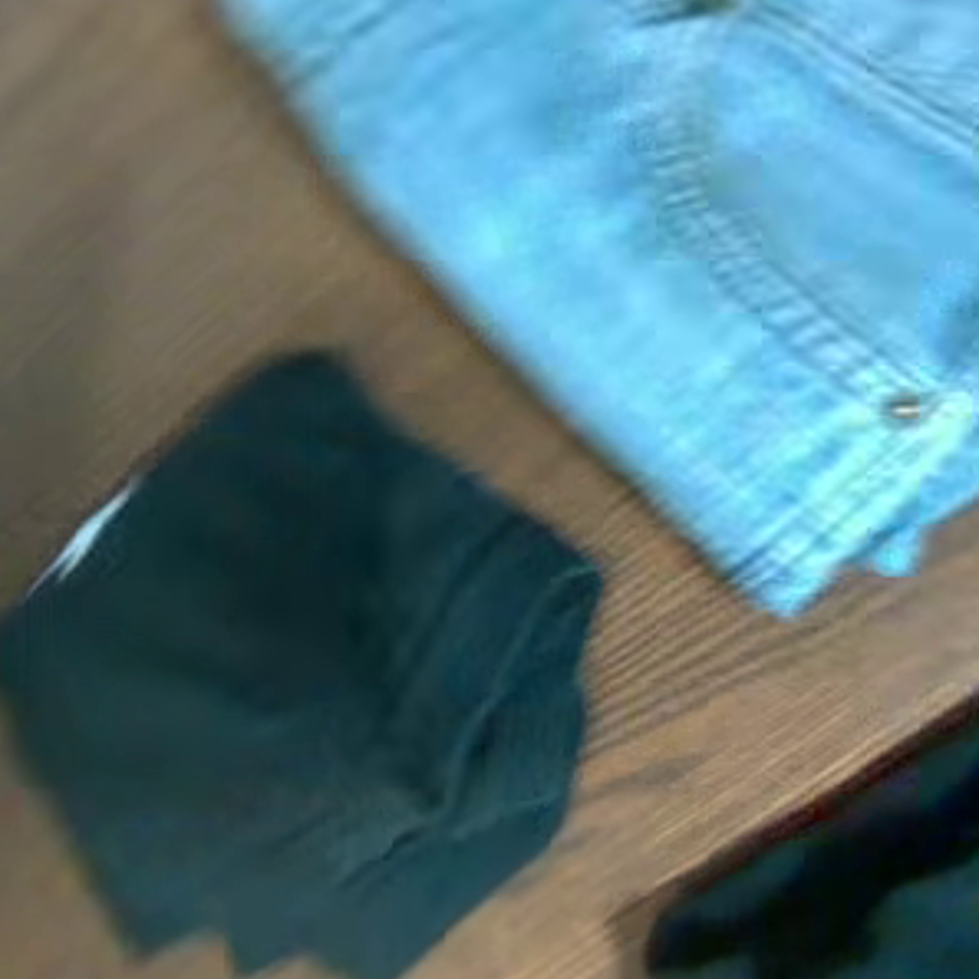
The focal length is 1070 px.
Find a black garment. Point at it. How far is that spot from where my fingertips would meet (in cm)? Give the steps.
Where the fingertips would meet: at (433, 927), depth ≈ 9.5 cm
Black garment: at (288, 674), depth ≈ 28.8 cm
Forward = object depth − fingertip depth = 28.8 − 9.5 = 19.3 cm
Right of the fingertips ≈ -3.9 cm
Down from the fingertips ≈ 0.3 cm
Straight-line distance = √(forward² + right² + down²) = √(19.3² + (-3.9)² + 0.3²) = 19.7 cm
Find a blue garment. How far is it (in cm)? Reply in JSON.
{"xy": [786, 179], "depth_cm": 25.3}
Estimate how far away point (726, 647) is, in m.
0.284
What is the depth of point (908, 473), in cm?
24.1
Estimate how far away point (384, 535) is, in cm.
28.8
